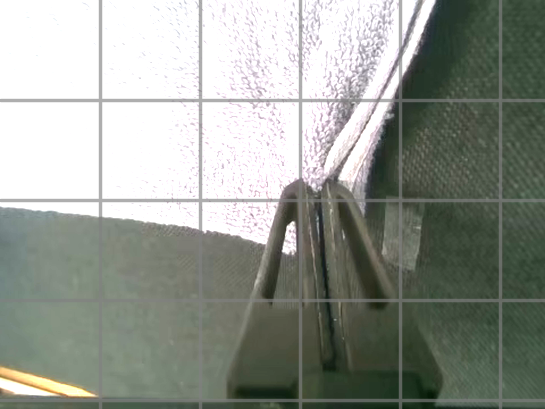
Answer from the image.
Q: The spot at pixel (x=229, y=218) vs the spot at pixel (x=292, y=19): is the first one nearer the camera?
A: Nope.
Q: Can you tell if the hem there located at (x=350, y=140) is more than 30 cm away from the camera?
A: Nope.
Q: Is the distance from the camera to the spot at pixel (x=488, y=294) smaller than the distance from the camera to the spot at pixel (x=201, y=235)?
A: Yep.
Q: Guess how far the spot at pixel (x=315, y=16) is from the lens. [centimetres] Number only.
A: 11.5
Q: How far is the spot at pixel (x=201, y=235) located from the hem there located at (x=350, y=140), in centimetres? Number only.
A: 8.8
